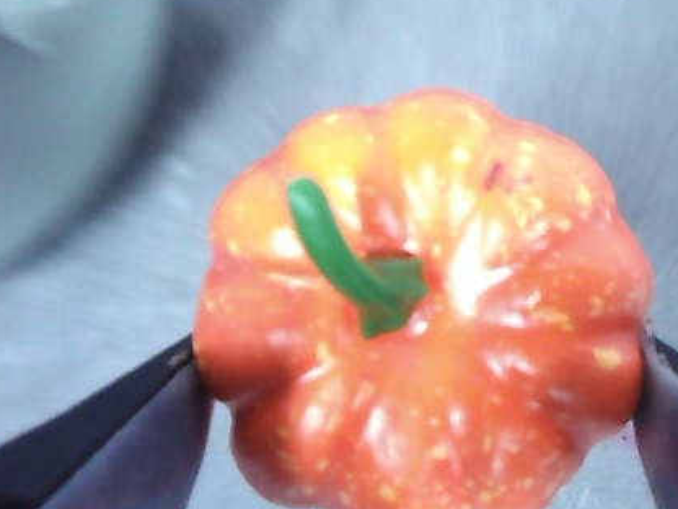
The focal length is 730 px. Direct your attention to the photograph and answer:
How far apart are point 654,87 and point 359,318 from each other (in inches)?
9.61

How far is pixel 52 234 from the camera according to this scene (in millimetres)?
315

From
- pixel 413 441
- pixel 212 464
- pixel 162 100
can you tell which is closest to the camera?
pixel 413 441

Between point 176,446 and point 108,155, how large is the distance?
0.19m

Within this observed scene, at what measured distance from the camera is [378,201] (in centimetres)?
12.3

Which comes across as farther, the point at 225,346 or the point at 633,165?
the point at 633,165

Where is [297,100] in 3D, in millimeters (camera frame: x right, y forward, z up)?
(-18, 320, 67)

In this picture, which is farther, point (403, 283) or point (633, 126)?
point (633, 126)

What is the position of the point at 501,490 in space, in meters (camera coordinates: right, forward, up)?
(0.024, 0.111, -0.035)

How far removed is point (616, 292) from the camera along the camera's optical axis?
0.373 ft

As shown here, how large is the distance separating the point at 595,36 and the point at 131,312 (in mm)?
230

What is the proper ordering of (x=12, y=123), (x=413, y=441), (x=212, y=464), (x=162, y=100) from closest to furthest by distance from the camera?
1. (x=413, y=441)
2. (x=12, y=123)
3. (x=212, y=464)
4. (x=162, y=100)

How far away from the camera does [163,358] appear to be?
0.13 metres

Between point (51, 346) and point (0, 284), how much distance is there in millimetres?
33

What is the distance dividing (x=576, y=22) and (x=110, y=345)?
24.0 cm

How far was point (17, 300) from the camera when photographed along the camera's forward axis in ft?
1.02

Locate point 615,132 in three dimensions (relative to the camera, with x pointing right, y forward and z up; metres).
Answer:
(0.118, 0.302, 0.052)

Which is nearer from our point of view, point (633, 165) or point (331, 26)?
point (633, 165)

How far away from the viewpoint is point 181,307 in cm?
30.4

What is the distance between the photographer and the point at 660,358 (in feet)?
0.40

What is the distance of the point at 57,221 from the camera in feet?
1.04

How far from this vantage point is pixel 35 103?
238mm
